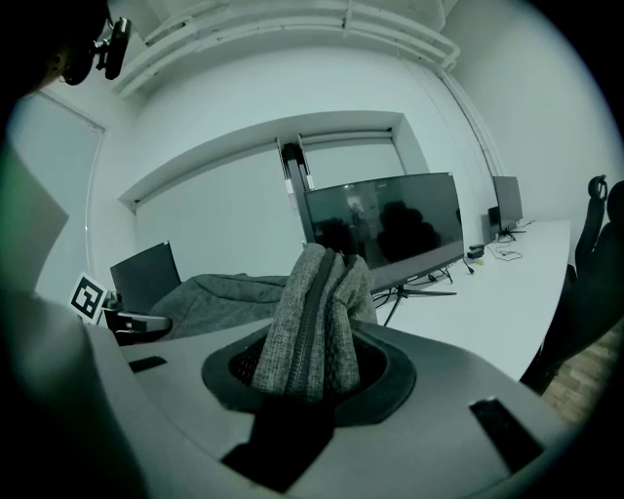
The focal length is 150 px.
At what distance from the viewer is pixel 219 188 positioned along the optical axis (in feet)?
2.533

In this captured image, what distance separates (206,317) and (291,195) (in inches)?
29.19

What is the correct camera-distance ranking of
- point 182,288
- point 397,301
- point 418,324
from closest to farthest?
1. point 182,288
2. point 418,324
3. point 397,301

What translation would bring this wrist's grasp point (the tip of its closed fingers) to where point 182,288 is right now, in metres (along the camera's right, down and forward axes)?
(-0.250, 0.029, 0.126)

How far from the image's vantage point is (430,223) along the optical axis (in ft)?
1.431

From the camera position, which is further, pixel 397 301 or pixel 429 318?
pixel 397 301

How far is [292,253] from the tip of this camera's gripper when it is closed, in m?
0.719

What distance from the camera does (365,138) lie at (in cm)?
86.5

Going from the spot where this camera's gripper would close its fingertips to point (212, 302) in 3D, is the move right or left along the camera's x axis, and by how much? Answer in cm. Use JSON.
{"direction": "left", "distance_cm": 17.5}

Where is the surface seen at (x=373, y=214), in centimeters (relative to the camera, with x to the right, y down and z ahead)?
(19.0, -10.1, 42.7)

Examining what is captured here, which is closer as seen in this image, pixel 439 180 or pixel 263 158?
pixel 439 180

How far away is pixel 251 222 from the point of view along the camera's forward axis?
793mm

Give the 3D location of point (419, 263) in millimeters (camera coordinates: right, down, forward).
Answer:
(378, 56, 449)

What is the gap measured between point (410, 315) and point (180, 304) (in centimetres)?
61.2

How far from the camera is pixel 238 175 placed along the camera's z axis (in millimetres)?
779

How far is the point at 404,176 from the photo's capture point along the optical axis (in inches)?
16.45

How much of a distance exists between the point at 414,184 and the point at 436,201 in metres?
0.111

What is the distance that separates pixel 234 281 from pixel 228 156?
0.904 metres

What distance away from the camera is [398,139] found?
0.826 metres

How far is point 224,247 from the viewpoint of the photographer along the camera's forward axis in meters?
0.785

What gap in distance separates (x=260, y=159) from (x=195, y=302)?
2.800ft

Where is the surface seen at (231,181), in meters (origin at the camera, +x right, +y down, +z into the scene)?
(-0.481, -0.395, 0.776)

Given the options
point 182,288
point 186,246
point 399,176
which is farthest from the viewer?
point 186,246

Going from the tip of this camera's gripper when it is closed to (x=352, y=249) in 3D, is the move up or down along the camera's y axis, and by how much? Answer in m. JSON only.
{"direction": "up", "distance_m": 0.049}

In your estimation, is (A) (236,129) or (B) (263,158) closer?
(A) (236,129)

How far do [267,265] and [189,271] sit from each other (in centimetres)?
52.8

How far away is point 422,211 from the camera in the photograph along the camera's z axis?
16.96 inches
